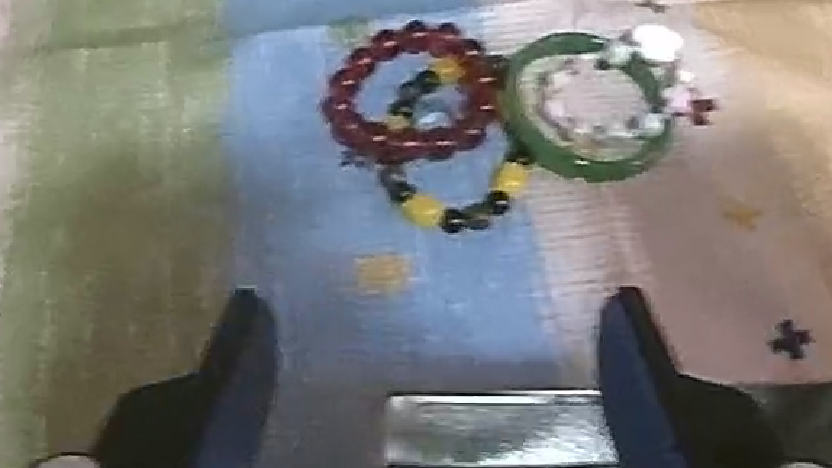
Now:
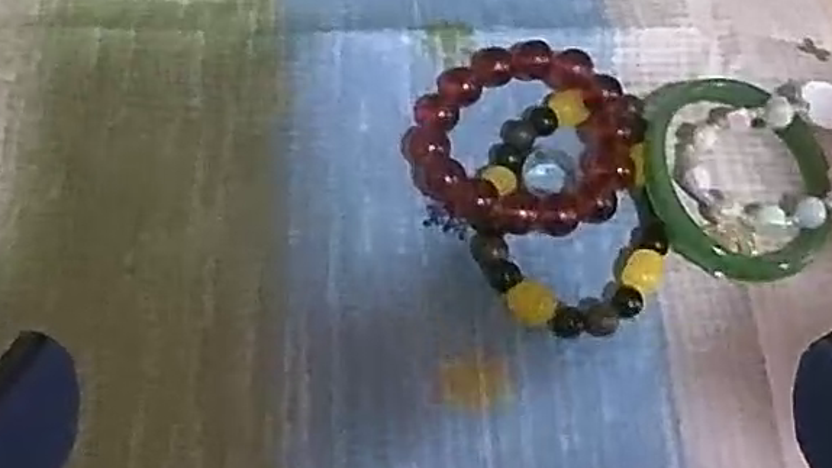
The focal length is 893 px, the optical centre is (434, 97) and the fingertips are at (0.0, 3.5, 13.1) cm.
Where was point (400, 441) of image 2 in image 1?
[329, 320]
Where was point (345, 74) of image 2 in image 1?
[275, 63]
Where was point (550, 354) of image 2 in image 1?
[442, 246]
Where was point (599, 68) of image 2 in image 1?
[467, 36]
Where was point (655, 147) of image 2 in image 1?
[515, 89]
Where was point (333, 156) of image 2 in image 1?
[269, 122]
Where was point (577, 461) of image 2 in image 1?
[468, 323]
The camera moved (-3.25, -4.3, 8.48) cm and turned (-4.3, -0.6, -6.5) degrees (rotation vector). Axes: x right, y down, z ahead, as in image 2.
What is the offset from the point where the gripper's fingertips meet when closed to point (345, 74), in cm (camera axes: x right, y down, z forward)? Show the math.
Same point in image 1: (275, 63)
Lens distortion: small
With the camera's turn undone = (275, 63) rotated by (4.3, 0.6, 6.5) degrees = (292, -22)
Shift in y = -22 - 74 = -96 px
Pixels from centre = -22 - 97 = -119 px
Depth = (focal length * move down - pixels from centre * move ahead) / shift = (893 * (-4.3) - (-119) * 8.48) / (-96) = (-3839.9 - (-1009.12)) / (-96) = -2830.78 / (-96) = 29.5 cm
Right of the camera = (x - centre x) * depth / focal length = (345 - 434) * 29.5 / 893 = -2.9 cm
Down from the camera = (y - centre y) * depth / focal length = (74 - 97) * 29.5 / 893 = -0.8 cm
Offset = (right, down, depth) - fingertips = (-2.9, -0.8, 29.5) - (0.0, 3.5, 13.1) = (-2.9, -4.3, 16.4) cm
Between the fingers? no
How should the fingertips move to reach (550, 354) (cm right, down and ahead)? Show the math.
Same point in image 1: (442, 246)
Lens distortion: small
With the camera's turn undone = (442, 246) rotated by (4.3, 0.6, 6.5) degrees = (438, 178)
Shift in y = 178 - 354 = -176 px
Pixels from centre = 178 - 97 = 81 px
Depth = (focal length * move down - pixels from centre * move ahead) / shift = (893 * (-4.3) - 81 * 8.48) / (-176) = (-3839.9 - 686.88) / (-176) = -4526.78 / (-176) = 25.7 cm
Right of the camera ~ 3.4 cm
Down from the camera ~ 7.7 cm
Offset = (right, down, depth) - fingertips = (3.4, 7.7, 25.7) - (0.0, 3.5, 13.1) = (3.4, 4.2, 12.6) cm
Between the fingers? no
